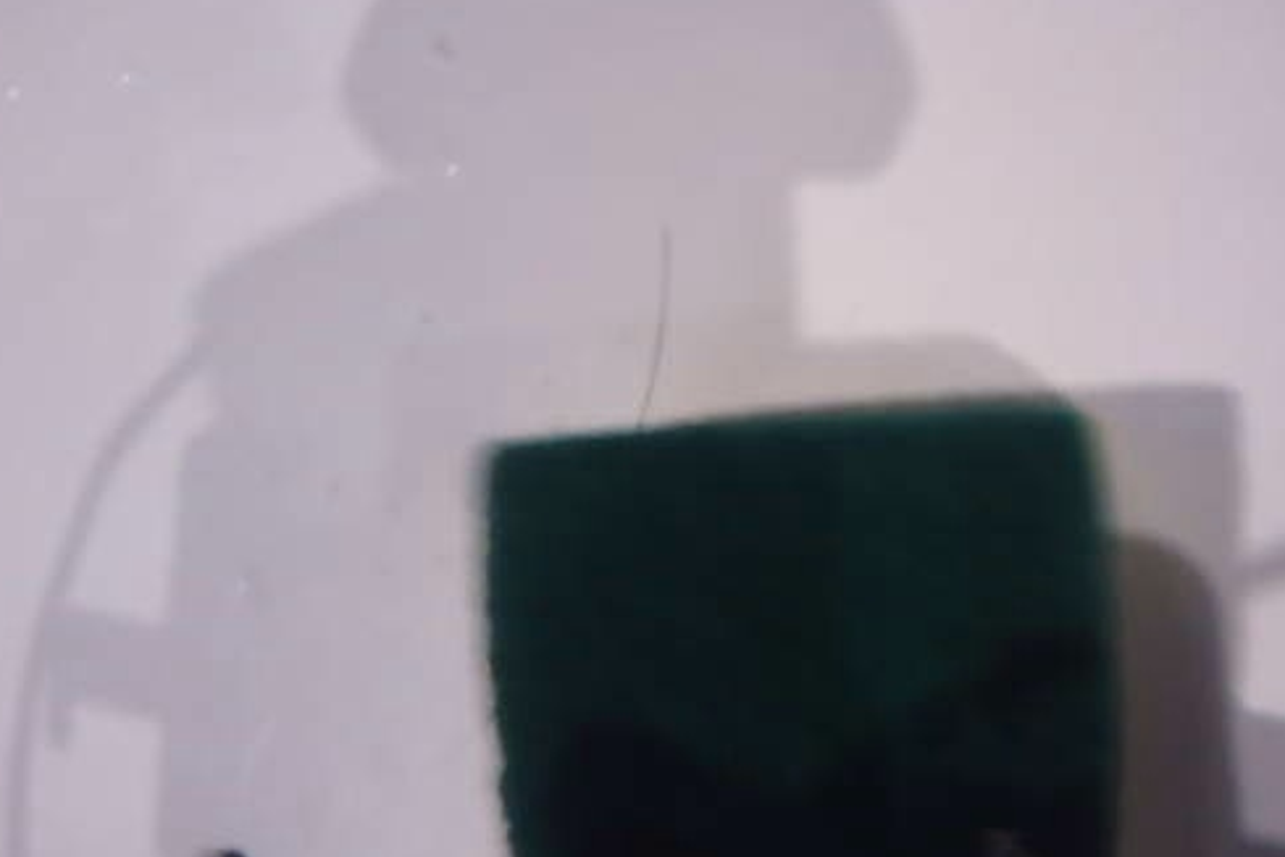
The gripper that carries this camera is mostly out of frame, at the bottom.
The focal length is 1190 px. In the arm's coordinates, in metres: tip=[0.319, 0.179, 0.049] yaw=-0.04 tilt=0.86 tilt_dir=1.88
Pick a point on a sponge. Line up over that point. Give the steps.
Sponge: at (797, 626)
Going straight down, the gripper lands at: (779, 808)
Error right in the image ≈ 0.002 m
Error up in the image ≈ 0.019 m
Image right, in the arm's axes = (cos(yaw), sin(yaw)) = (cos(-0.04), sin(-0.04)) = (0.999, -0.040)
Image up, in the arm's axes = (-sin(yaw), cos(yaw)) = (0.040, 0.999)
Move = error right × image right + error up × image up = 0.002 × (0.999, -0.040) + 0.019 × (0.040, 0.999) = (0.003, 0.019) m
New position = tip + move = (0.319, 0.179) + (0.003, 0.019) = (0.322, 0.198) m
Length of the move = √(0.003² + 0.019²) = 0.019 m
Lined up before moving (within 0.02 m)? 0.019 < 0.02, so yes
